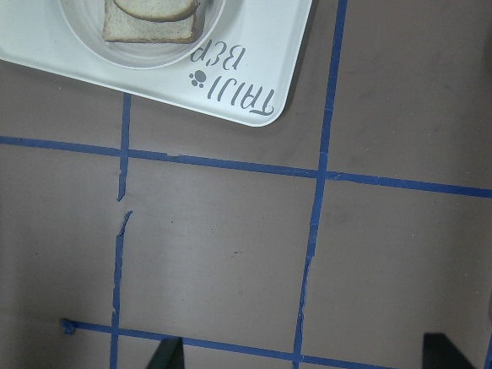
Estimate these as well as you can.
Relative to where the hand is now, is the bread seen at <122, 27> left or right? left
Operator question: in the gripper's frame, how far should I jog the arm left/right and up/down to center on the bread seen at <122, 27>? 7.2 inches left and 8.9 inches up
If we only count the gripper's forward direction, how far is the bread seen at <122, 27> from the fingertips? 12.4 inches
